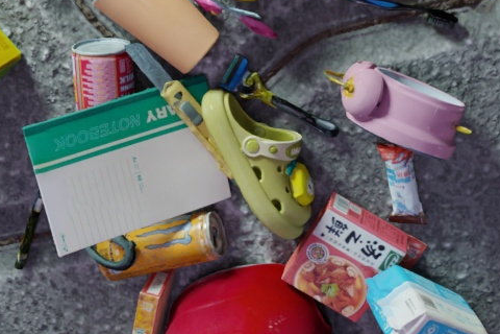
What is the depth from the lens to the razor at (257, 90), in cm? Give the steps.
Edge pixels: (225, 71), (339, 128)
True span parallel to the image plane ≈ 14.1 cm
Span in the image = √((339 − 225)² + (128 − 71)²) = 127 px
Focal length ≈ 960 px
Depth = focal length × true span / span in the image = 960 × 14.1 / 127 = 106.6 cm
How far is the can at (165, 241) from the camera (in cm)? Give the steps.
Edge pixels: (99, 268), (224, 230)
True span parallel to the image plane ≈ 15.4 cm
Span in the image = √((224 − 99)² + (268 − 230)²) = 131 px
Depth = focal length × true span / span in the image = 960 × 15.4 / 131 = 112.9 cm
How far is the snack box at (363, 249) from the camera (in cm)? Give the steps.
Edge pixels: (320, 212), (412, 266)
True span parallel to the image plane ≈ 12.2 cm
Span in the image = √((412 − 320)² + (266 − 212)²) = 107 px
Depth = focal length × true span / span in the image = 960 × 12.2 / 107 = 109.5 cm
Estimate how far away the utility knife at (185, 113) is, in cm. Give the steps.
Edge pixels: (127, 45), (232, 176)
True span parallel to the image plane ≈ 18.5 cm
Span in the image = √((232 − 127)² + (176 − 45)²) = 168 px
Depth = focal length × true span / span in the image = 960 × 18.5 / 168 = 105.7 cm
